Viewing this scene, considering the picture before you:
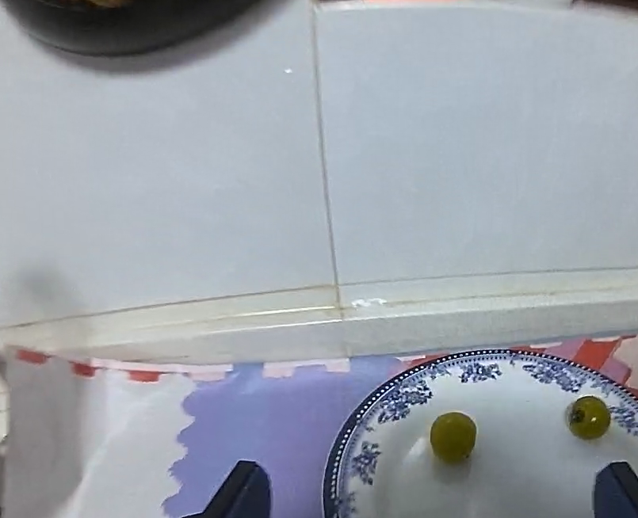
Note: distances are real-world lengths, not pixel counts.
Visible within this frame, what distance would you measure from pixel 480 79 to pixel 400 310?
162 millimetres

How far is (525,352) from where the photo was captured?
31.6 centimetres

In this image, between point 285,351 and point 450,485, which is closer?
point 450,485

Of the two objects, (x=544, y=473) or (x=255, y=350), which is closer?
(x=544, y=473)

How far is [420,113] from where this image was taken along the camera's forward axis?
27.0 cm

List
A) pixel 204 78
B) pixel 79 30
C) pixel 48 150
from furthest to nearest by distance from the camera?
pixel 48 150 > pixel 204 78 > pixel 79 30

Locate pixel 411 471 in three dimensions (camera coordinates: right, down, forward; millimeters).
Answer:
(51, 122, 258)

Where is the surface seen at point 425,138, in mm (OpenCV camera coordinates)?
(60, -73, 278)

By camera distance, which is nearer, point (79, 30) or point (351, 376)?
point (79, 30)

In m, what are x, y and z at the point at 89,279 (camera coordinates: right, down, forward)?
(-0.175, 0.009, 0.339)

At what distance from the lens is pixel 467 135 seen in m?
0.275

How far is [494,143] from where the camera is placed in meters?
0.276

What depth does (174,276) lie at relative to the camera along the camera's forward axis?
335mm

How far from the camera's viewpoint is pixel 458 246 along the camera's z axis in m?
0.315

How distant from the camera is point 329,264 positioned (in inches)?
12.86

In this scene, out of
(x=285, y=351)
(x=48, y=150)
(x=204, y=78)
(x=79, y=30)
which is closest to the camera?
(x=79, y=30)

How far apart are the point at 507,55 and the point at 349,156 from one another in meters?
0.110

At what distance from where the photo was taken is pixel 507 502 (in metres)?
0.230

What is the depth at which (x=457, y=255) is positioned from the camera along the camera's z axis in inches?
12.52

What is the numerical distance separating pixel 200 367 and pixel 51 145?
19.4 centimetres

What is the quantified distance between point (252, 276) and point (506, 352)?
0.610 ft

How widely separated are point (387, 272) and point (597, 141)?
165mm

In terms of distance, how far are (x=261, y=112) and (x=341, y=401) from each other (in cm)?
19.0
